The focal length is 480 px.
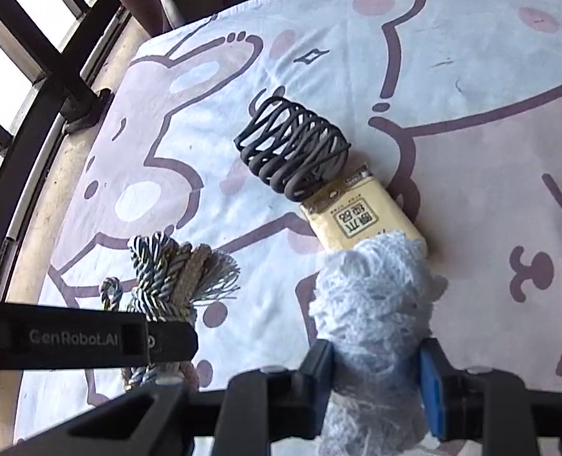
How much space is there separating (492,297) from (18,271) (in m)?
0.624

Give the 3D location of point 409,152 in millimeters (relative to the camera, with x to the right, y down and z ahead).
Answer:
(94, -57, 343)

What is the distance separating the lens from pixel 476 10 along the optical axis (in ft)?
1.320

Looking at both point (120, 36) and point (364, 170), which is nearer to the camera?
point (364, 170)

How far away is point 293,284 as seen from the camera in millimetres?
330

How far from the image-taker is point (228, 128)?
45.4cm

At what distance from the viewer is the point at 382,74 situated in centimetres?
40.2

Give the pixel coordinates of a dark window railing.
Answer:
[15, 145]

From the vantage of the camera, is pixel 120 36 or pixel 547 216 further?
pixel 120 36

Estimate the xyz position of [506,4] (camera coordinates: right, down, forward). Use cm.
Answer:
(20.8, -22.0, 39.1)

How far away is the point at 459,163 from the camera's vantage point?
32.0 centimetres

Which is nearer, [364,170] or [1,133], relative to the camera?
[364,170]

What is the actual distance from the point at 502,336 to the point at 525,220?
7.9 centimetres

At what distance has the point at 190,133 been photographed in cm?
47.9

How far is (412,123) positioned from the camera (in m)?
0.357

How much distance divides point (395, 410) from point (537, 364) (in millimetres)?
150

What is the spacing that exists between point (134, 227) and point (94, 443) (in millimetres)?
393

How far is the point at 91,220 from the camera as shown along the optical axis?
1.613 feet
